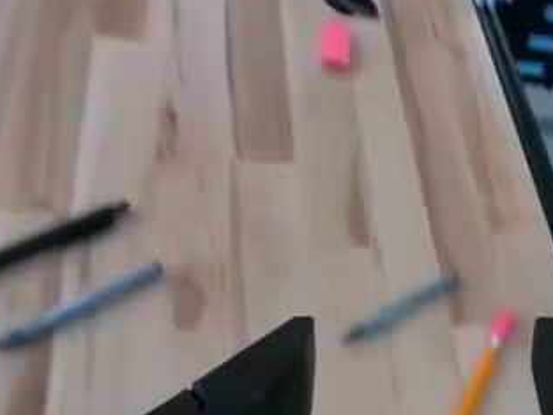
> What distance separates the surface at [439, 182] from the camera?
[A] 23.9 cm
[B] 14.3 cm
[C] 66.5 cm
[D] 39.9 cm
D
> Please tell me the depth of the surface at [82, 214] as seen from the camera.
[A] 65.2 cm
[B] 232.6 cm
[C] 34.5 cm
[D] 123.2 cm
C
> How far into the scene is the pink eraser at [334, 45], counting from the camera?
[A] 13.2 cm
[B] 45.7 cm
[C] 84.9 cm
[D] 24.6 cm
B
